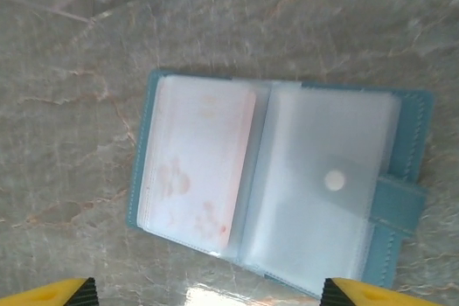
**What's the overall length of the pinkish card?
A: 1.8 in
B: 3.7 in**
B

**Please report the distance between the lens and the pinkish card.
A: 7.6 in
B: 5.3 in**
A

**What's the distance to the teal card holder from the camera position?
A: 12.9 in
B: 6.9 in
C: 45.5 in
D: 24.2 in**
B

